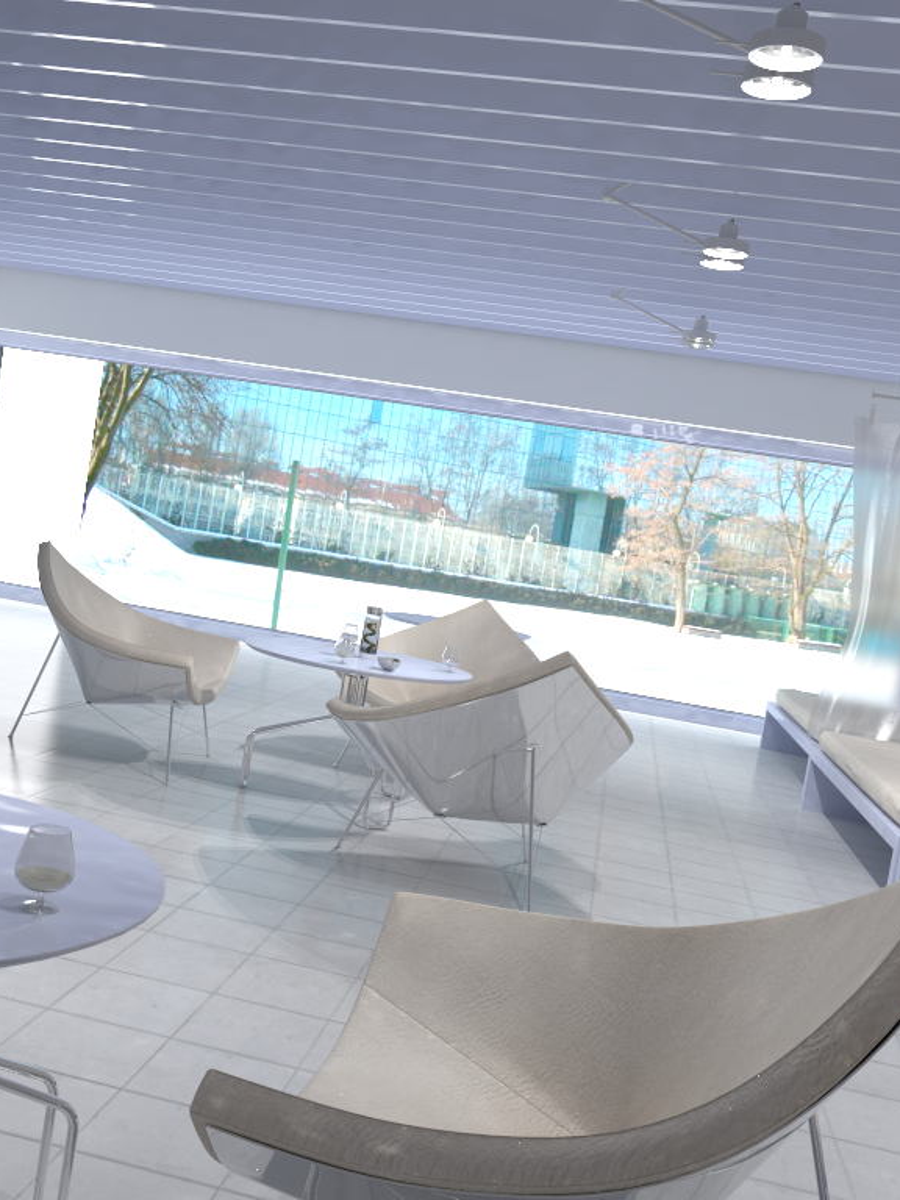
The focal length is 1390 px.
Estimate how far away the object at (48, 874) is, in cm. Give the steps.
Endpoints: (44, 823), (44, 913)
Physical size ≈ 10.2 cm
Apparent size = 913 − 823 = 90 px
Depth = focal length × physical size / apparent size = 1390 × 10.2 / 90 = 157.5 cm
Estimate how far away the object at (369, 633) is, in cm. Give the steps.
Endpoints: (375, 606), (367, 654)
Physical size ≈ 17.4 cm
Apparent size = √((375 − 367)² + (654 − 606)²) = 49 px
Depth = focal length × physical size / apparent size = 1390 × 17.4 / 49 = 493.6 cm
